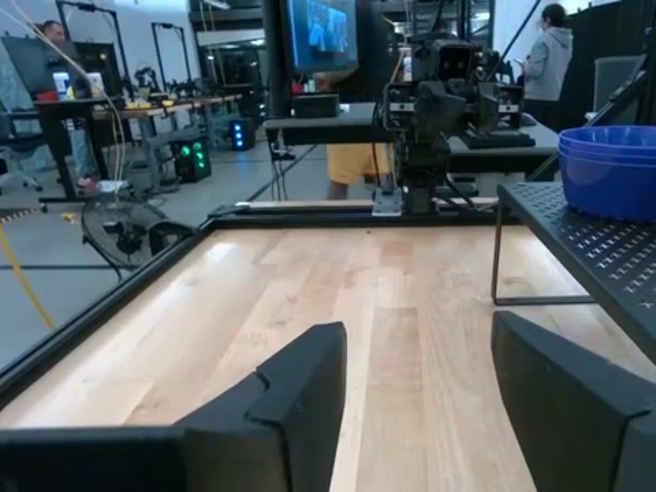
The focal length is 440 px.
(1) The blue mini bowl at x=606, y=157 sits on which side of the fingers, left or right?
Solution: Right for the blue mini bowl at x=606, y=157.
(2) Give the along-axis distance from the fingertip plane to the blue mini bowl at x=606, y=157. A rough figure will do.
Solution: Approx. 23 centimeters.
